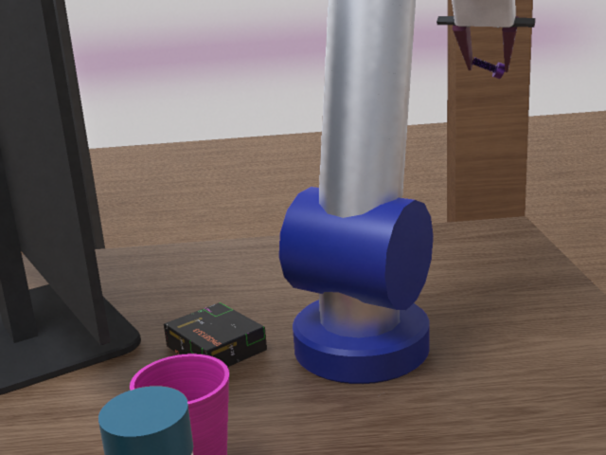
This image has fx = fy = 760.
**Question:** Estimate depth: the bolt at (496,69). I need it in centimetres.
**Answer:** 94.2

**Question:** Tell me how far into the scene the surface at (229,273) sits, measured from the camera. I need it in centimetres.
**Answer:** 95.7

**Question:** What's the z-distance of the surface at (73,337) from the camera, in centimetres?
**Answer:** 79.5

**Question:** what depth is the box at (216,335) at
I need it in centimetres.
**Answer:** 74.4

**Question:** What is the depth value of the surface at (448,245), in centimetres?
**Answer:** 100.1

